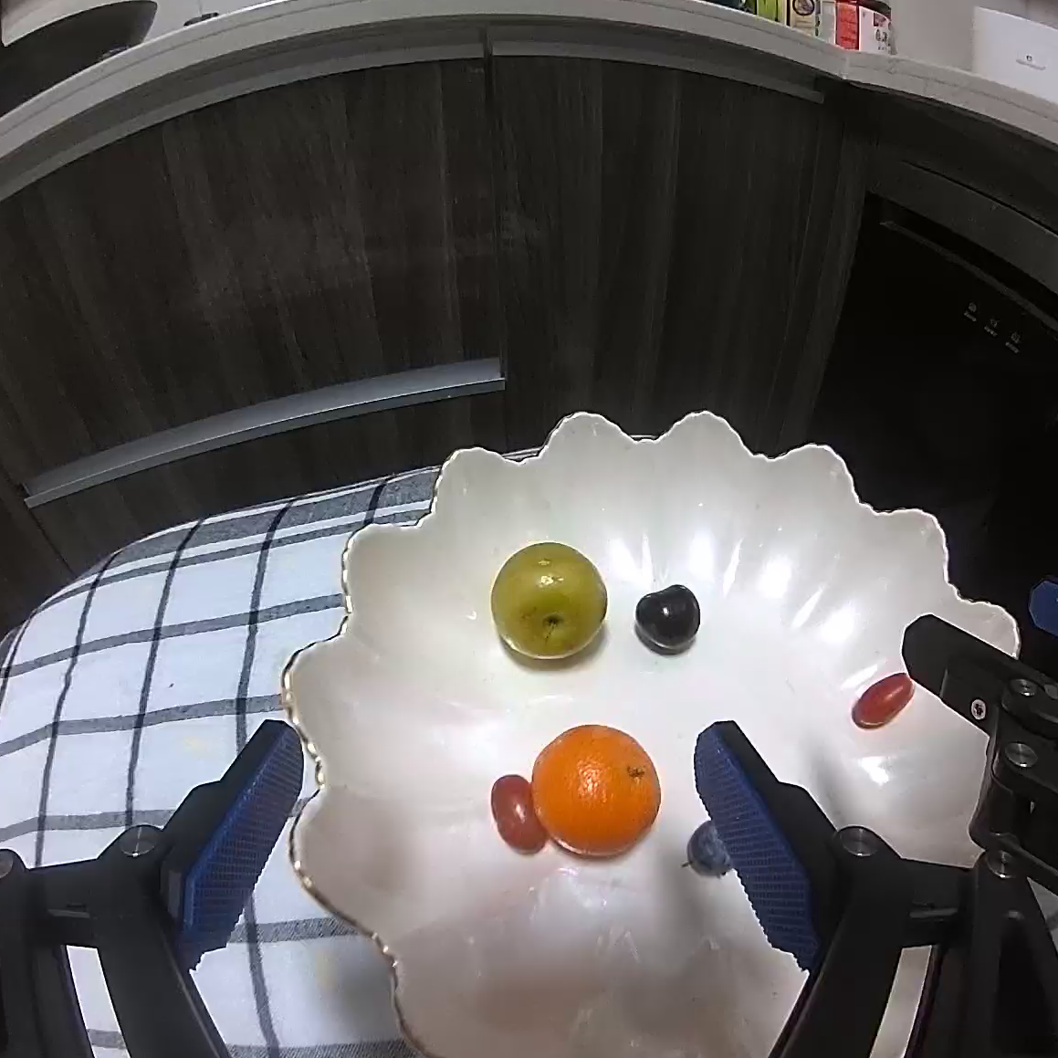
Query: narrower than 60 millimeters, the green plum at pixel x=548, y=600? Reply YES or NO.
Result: YES.
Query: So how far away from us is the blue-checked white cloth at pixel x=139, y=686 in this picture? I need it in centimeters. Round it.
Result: 25 centimeters from the camera.
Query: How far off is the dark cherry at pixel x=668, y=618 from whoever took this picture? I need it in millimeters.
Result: Somewhere near 233 millimeters.
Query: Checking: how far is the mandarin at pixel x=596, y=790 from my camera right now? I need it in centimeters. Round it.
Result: The depth is 17 centimeters.
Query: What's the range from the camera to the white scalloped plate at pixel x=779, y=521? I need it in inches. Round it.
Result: It's about 10 inches away.
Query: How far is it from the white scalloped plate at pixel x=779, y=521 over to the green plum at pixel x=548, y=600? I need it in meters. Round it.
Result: They're about 0.13 meters apart.
